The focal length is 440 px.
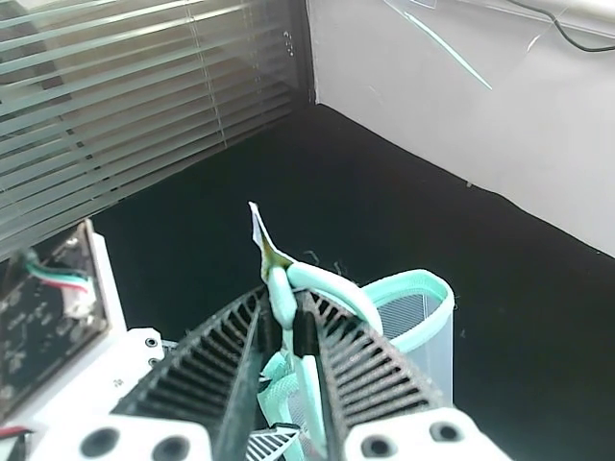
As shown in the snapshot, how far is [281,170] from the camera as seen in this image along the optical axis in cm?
74.8

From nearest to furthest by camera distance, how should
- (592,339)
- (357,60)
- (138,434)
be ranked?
(138,434), (592,339), (357,60)

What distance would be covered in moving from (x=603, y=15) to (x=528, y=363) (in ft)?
1.116

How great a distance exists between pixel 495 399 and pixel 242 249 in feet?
1.178

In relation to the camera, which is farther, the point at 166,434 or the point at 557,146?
the point at 557,146

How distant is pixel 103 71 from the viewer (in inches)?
24.18

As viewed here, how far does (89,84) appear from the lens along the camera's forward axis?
23.98 inches

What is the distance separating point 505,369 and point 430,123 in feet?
1.217

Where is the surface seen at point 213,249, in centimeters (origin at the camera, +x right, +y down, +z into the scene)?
(-13.0, 3.5, 62.4)

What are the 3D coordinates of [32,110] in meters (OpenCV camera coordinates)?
(-0.363, -0.152, 0.584)

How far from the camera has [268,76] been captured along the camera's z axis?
796 millimetres

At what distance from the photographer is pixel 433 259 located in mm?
559

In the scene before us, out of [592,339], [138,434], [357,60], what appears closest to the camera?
[138,434]

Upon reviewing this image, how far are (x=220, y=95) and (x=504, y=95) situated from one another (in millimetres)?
450

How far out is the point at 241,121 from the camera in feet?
2.632

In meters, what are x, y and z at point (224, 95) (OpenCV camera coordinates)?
(-0.138, -0.224, 0.756)

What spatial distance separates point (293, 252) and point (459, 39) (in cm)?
34.1

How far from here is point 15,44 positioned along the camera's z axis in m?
0.533

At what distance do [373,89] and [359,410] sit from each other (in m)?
0.702

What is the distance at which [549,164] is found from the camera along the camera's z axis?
0.528 m

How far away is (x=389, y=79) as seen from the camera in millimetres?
679

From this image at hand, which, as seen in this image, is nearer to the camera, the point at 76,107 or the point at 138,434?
the point at 138,434

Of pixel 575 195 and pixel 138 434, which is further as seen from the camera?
pixel 575 195
